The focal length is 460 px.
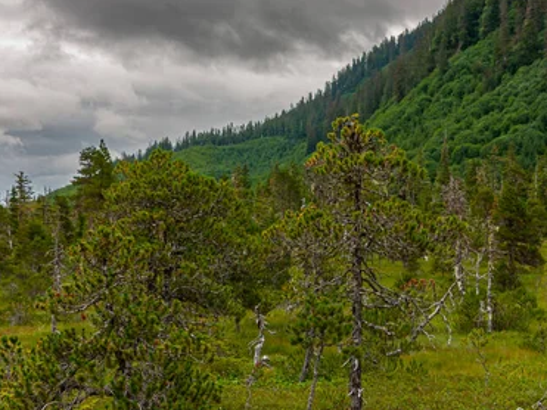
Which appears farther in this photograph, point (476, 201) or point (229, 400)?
point (476, 201)

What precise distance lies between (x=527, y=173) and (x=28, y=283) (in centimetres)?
6191

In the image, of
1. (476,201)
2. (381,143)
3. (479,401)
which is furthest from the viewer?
(476,201)

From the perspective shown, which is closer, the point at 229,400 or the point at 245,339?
the point at 229,400

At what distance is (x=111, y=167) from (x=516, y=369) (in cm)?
3582

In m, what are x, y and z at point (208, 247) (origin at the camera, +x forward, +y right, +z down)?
(16.29, -2.27, 1.51)

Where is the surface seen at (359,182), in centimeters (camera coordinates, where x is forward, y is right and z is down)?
(1302, 247, -64)

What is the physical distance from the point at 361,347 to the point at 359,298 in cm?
137

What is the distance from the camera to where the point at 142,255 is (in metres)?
9.74

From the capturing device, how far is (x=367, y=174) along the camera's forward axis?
41.9 ft

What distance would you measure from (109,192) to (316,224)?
7498 mm

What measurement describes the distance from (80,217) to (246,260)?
45.7 meters

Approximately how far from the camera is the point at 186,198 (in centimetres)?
1577

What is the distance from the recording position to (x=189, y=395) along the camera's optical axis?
894 cm

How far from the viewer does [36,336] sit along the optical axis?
2967 centimetres

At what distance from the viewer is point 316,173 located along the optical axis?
13.1 metres

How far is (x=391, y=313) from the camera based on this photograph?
49.3 feet

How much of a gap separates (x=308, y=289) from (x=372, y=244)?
2224mm

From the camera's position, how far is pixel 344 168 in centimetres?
1274

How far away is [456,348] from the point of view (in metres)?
23.9

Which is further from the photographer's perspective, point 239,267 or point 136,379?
point 239,267

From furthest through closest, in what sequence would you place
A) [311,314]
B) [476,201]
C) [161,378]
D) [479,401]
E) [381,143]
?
1. [476,201]
2. [479,401]
3. [381,143]
4. [311,314]
5. [161,378]

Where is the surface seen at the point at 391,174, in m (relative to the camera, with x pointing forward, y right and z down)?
(12.71, 3.33, -0.84)
